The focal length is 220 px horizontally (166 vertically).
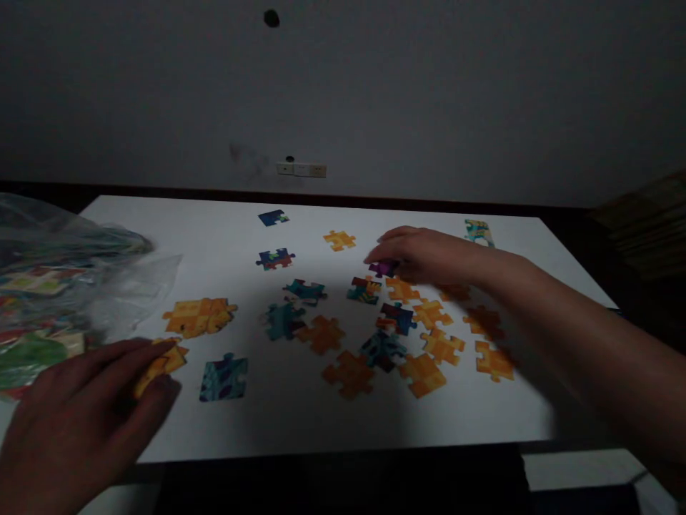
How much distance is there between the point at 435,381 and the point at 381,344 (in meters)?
0.08

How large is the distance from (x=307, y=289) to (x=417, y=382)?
0.20 metres

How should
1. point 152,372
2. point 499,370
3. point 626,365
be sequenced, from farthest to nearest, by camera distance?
point 499,370 > point 152,372 > point 626,365

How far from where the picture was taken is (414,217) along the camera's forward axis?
0.46 m

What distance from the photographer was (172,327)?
26.6cm

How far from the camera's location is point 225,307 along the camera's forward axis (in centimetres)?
28.9

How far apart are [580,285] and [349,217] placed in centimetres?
42.9

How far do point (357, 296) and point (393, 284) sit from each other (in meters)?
0.07

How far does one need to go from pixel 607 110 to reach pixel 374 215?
1.75 meters

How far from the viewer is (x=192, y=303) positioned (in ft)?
0.92

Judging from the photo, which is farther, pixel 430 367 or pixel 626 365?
pixel 430 367

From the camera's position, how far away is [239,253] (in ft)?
1.15

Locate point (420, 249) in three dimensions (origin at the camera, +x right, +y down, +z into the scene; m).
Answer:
(0.094, -0.014, 0.266)

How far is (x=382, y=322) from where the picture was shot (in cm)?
30.5

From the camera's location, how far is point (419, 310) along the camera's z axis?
321 millimetres

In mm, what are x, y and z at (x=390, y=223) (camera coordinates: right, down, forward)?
(94, -89, 431)

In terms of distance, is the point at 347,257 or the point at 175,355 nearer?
the point at 175,355

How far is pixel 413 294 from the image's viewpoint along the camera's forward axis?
1.099 feet

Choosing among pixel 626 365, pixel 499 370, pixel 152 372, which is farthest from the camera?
pixel 499 370

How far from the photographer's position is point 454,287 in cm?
35.0

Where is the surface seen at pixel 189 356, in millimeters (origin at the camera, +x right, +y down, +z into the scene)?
(-179, 152, 260)

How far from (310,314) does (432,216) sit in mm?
361

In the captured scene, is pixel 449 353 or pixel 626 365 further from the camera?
pixel 449 353
